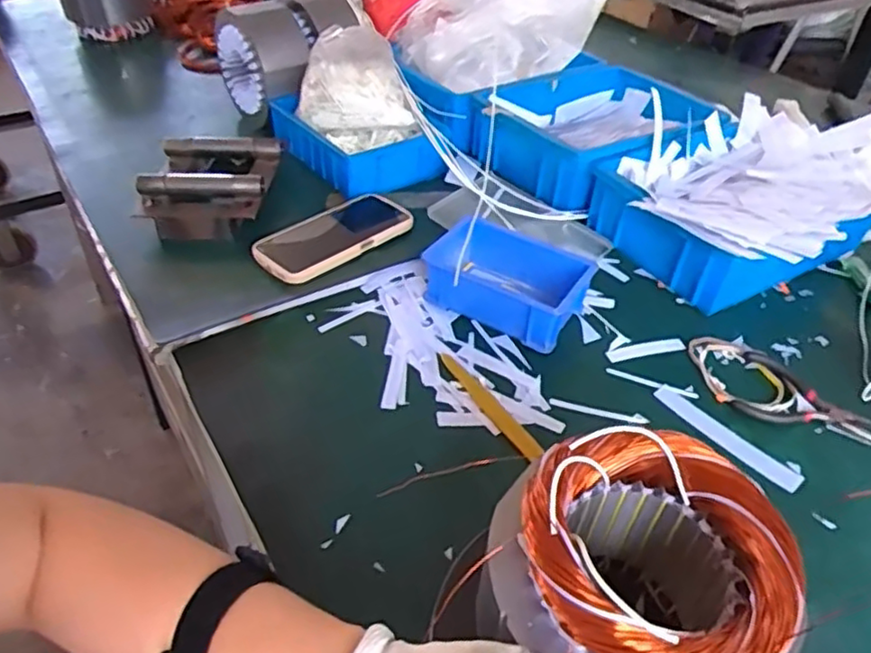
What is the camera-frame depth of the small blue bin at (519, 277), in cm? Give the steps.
Edges: (432, 243), (579, 311)
Actual size parallel to the image plane: about 15.8 cm
Size in pixels = sqrt((579 - 432)^2 + (311 - 243)^2) = 162 px
Focal length: about 650 px
Depth = focal length * actual size / size in pixels = 650 * 15.8 / 162 = 63.4 cm
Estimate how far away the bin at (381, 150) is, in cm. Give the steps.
Edges: (330, 30), (405, 187)
Actual size parallel to the image plane: about 21.3 cm
Size in pixels = sqrt((405 - 330)^2 + (187 - 30)^2) = 174 px
Depth = focal length * actual size / size in pixels = 650 * 21.3 / 174 = 79.6 cm
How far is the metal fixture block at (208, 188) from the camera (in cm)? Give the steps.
Edges: (135, 184), (271, 184)
Actual size parallel to the image plane: about 15.3 cm
Size in pixels = 271 - 135 = 136 px
Depth = focal length * actual size / size in pixels = 650 * 15.3 / 136 = 73.1 cm
